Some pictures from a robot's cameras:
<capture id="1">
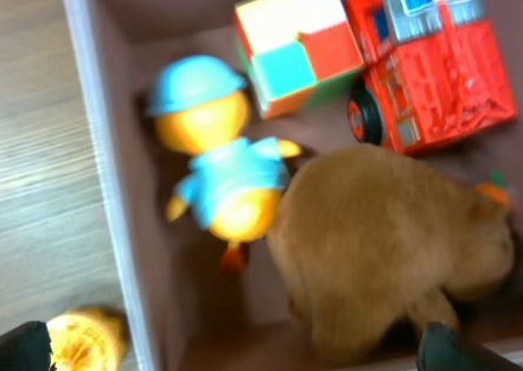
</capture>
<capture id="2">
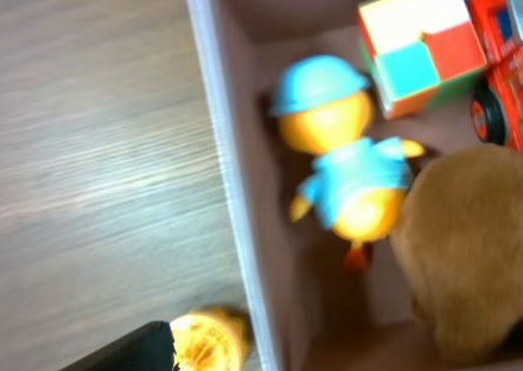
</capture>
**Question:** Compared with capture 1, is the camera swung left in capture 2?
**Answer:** yes

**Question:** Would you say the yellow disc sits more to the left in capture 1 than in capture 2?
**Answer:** yes

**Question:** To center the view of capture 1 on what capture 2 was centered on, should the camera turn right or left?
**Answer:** left

